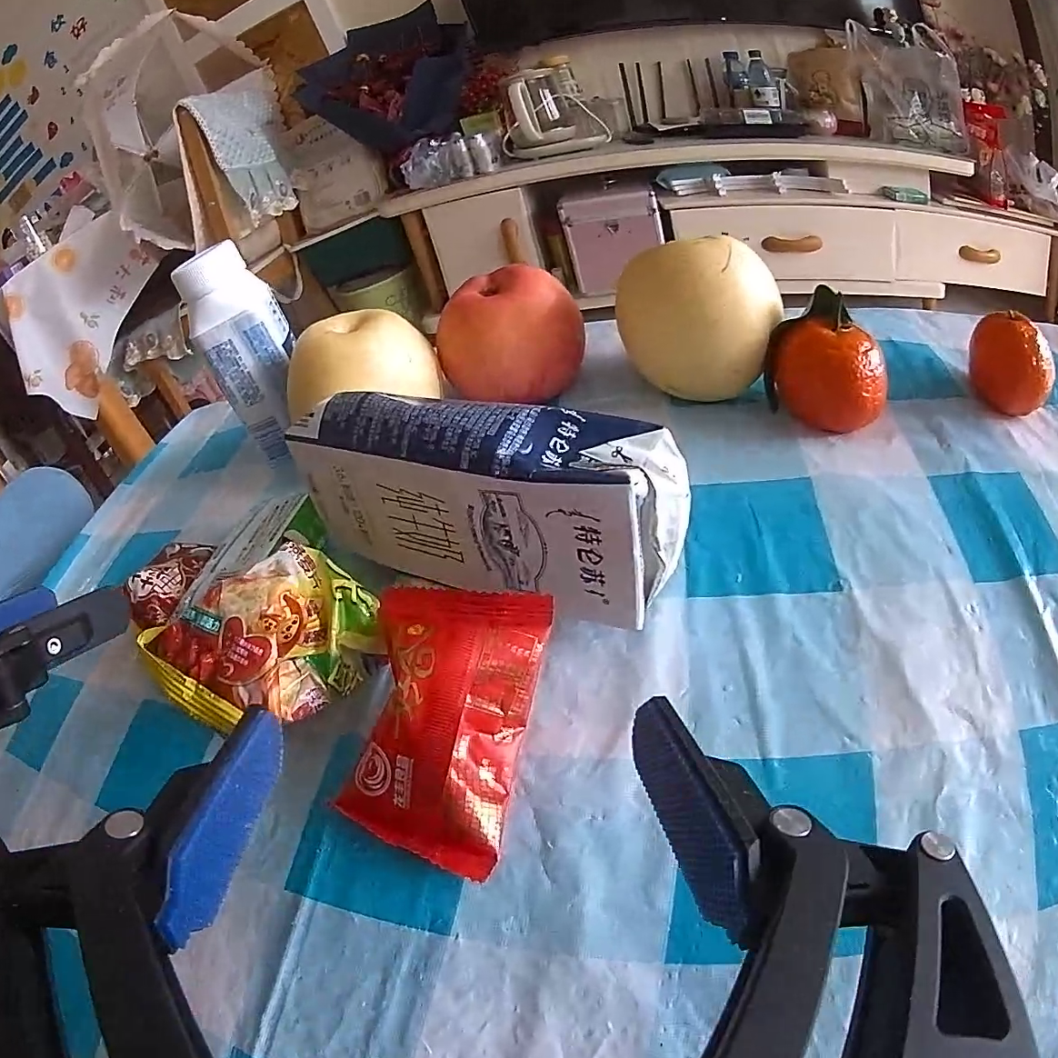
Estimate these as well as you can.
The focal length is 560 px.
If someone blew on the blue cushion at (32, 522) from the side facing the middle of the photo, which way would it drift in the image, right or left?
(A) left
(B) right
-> (A)
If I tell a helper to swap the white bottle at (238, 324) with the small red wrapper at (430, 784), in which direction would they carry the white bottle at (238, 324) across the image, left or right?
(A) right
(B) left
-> (A)
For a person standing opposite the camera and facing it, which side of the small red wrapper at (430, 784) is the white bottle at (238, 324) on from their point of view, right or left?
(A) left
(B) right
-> (B)
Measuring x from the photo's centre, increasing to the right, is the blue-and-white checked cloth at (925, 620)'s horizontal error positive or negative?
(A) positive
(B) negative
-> (A)
